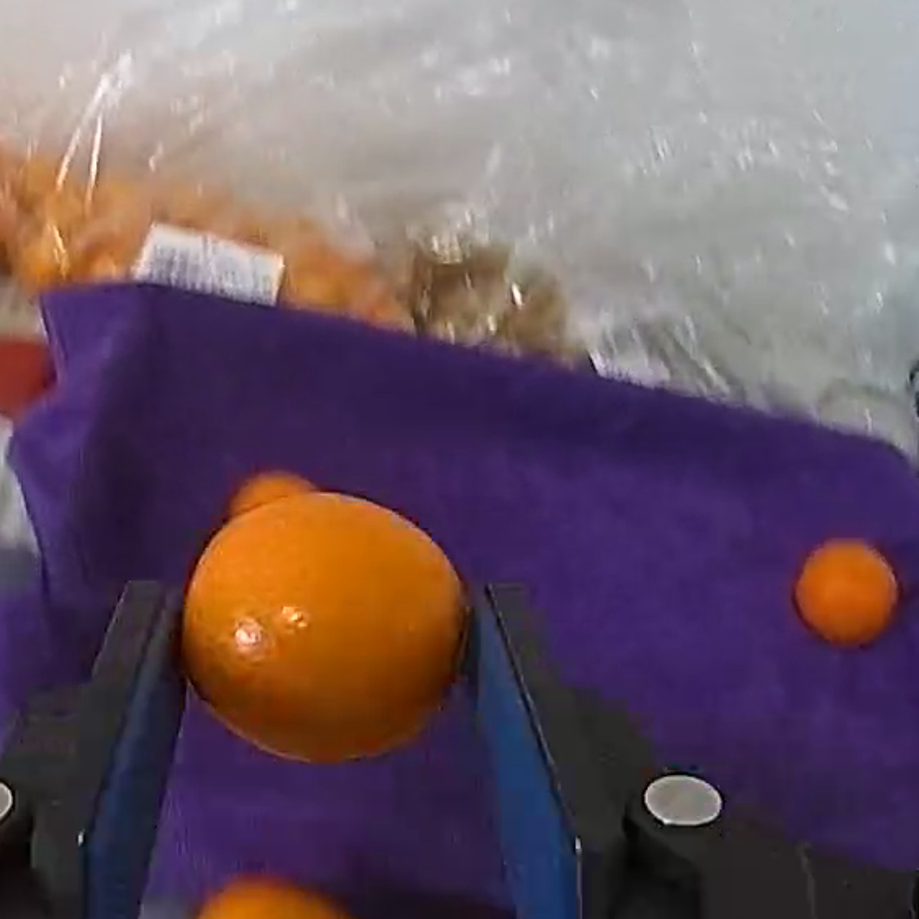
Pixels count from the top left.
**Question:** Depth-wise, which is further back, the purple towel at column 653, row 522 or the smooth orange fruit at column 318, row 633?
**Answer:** The purple towel

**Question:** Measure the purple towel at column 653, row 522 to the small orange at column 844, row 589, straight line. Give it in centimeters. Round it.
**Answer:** 8 centimeters

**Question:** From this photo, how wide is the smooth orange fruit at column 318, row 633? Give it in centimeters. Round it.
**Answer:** 3 centimeters

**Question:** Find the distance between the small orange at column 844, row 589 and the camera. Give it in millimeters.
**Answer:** 317 millimeters

